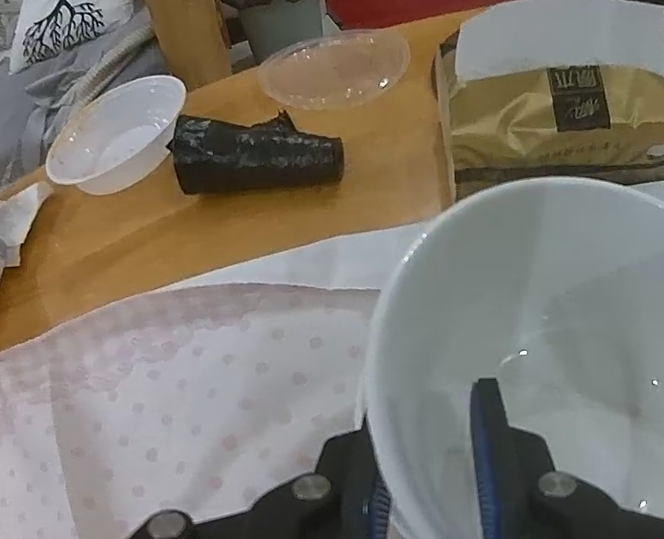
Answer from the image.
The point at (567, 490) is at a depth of 6.9cm.
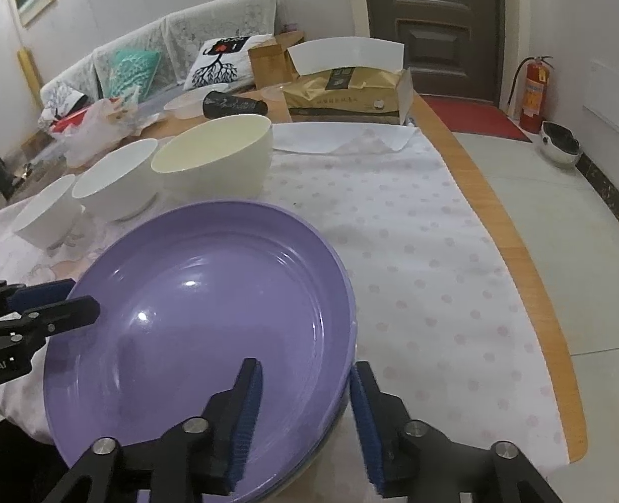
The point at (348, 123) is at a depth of 36.4cm.
